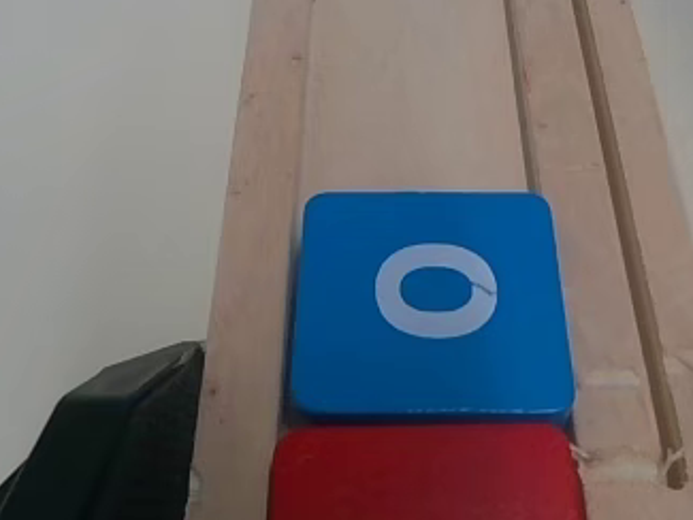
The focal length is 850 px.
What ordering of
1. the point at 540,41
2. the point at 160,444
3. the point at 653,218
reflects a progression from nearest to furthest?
the point at 160,444, the point at 653,218, the point at 540,41

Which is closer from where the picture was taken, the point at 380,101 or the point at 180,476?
the point at 180,476

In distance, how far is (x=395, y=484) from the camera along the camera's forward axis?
0.078m

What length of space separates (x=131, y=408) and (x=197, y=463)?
16mm

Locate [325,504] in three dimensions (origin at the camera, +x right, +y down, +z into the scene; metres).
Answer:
(-0.002, 0.023, 0.079)

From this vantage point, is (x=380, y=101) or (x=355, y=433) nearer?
(x=355, y=433)

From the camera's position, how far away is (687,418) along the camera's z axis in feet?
0.298

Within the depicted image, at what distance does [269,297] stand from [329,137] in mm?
27

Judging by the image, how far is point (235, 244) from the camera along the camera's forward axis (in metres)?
0.108

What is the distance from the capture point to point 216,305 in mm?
103

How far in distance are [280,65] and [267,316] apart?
0.043 meters

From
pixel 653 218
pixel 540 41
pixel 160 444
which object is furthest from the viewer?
pixel 540 41

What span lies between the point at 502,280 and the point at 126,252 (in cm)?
5.1

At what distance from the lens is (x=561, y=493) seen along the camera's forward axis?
7.7cm

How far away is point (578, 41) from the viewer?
12.6 centimetres

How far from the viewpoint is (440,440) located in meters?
0.081

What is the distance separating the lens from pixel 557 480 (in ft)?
0.256

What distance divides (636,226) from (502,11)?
46mm

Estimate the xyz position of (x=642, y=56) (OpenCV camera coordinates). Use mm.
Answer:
(44, -30, 124)

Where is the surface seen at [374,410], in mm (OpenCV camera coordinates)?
(3, 15, 83)

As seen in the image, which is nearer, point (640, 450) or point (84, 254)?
point (640, 450)

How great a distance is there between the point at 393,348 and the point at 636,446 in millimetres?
29

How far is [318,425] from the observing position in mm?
89
